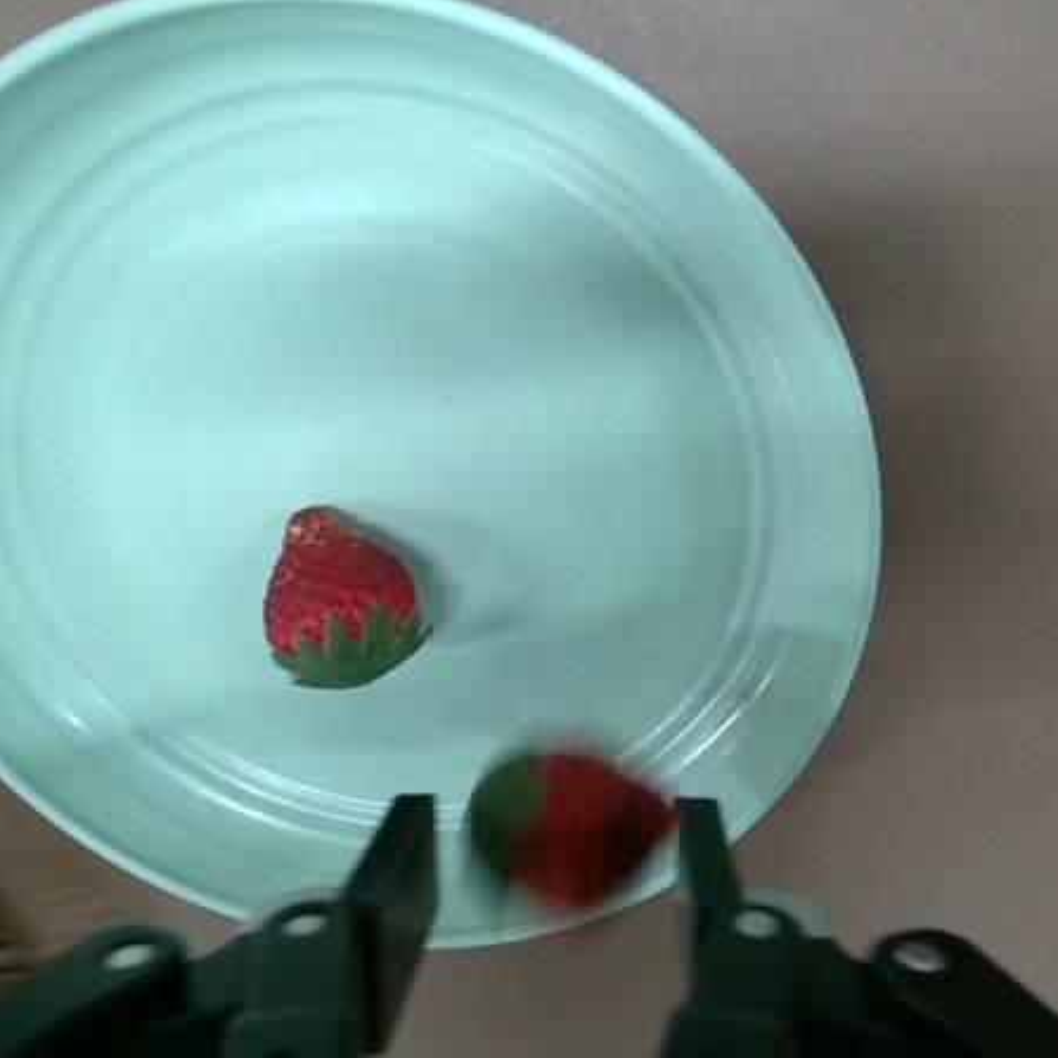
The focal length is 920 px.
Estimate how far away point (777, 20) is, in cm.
16.0
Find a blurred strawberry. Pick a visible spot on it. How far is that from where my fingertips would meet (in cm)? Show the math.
Where the fingertips would meet: pixel (553, 847), depth ~ 16.4 cm
Blurred strawberry: pixel (569, 827), depth ~ 15.2 cm
Ahead = object depth - fingertip depth = 15.2 - 16.4 = -1.2 cm
Right of the fingertips ~ 0.3 cm
Down from the fingertips ~ -0.8 cm
Total distance = sqrt(ahead**2 + right**2 + down**2) = sqrt((-1.2)**2 + 0.3**2 + (-0.8)**2) = 1.5 cm
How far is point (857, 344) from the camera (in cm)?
18.1
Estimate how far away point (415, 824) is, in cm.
14.8
